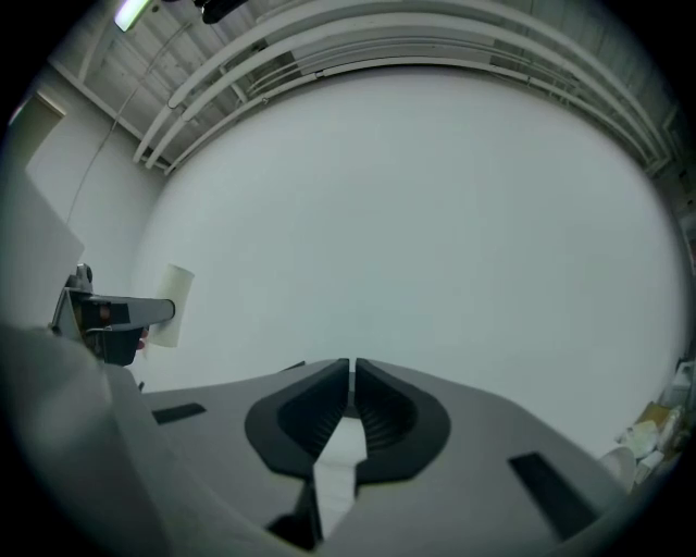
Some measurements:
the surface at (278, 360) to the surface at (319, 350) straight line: 9.2 cm.
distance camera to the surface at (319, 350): 27.7 cm.
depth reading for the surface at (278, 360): 29.0 cm.
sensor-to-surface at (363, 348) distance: 26.3 cm.
